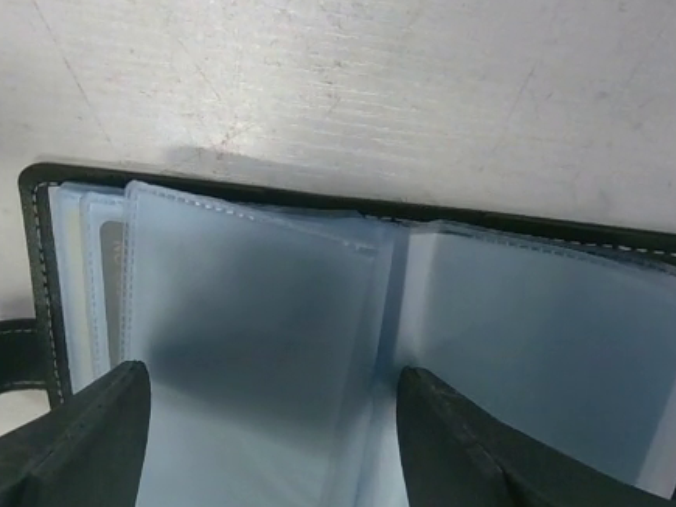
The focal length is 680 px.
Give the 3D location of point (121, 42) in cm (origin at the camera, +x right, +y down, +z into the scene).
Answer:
(-4.4, -4.2, 13.5)

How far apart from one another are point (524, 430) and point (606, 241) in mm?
41

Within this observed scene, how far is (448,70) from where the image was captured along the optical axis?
12.7 centimetres

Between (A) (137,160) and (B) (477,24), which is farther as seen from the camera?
(A) (137,160)

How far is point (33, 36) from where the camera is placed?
0.453ft

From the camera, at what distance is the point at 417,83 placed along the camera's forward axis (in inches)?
5.06

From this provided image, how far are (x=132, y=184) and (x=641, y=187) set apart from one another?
0.322 feet

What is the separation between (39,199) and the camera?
15.0cm

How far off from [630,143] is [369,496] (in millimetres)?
94

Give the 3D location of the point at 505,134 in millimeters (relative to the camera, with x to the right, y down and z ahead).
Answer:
(31, -22, 129)

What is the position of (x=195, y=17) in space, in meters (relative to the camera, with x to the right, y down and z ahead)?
(-0.028, -0.045, 0.131)

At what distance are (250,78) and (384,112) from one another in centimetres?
2.7

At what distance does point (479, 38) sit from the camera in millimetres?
124

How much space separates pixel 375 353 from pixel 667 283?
5.6 centimetres

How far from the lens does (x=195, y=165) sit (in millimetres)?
143

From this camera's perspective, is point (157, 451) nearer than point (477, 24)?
No

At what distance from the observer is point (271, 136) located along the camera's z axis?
0.14 m

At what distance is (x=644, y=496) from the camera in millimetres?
78

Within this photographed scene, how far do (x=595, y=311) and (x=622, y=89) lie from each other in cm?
4.0

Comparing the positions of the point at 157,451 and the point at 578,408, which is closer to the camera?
the point at 578,408

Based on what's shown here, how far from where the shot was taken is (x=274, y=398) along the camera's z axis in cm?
14.7
